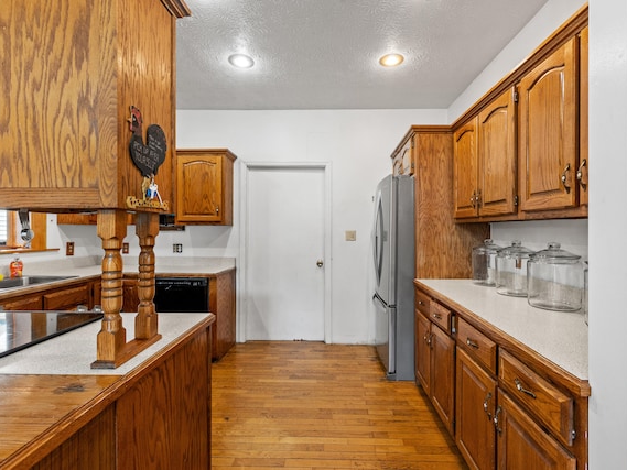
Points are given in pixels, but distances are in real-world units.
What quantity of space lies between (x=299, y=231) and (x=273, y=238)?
11.6 inches

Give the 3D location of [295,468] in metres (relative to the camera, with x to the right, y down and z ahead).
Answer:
(-0.09, 1.26, 1.74)

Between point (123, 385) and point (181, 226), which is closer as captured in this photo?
point (123, 385)

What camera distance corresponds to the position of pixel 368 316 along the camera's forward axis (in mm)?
3536

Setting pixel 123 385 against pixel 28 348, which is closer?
pixel 123 385

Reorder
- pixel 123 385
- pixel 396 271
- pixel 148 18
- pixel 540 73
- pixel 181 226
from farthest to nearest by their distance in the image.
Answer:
pixel 181 226, pixel 396 271, pixel 540 73, pixel 148 18, pixel 123 385

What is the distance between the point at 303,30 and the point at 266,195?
1.81m

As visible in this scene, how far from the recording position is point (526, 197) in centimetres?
162

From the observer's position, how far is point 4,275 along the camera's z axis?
266 centimetres

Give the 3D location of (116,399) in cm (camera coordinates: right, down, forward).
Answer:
(-49, 41, 83)

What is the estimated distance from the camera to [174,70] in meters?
1.24

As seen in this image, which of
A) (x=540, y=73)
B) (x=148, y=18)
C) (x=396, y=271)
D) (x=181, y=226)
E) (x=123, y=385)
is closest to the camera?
(x=123, y=385)

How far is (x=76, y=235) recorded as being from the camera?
11.4 feet

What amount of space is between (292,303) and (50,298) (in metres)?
2.12

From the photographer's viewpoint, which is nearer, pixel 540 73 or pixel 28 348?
pixel 28 348

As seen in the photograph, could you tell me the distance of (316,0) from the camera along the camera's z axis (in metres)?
1.92

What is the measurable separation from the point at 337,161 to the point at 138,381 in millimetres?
2998

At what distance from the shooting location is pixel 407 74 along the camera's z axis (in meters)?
2.75

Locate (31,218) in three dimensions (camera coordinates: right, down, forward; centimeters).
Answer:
(-254, -15, 300)

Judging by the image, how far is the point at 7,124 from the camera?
904mm

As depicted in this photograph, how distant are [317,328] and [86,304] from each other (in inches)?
86.6

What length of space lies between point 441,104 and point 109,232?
3.40 metres

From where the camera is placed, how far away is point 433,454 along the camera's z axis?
1.82 m
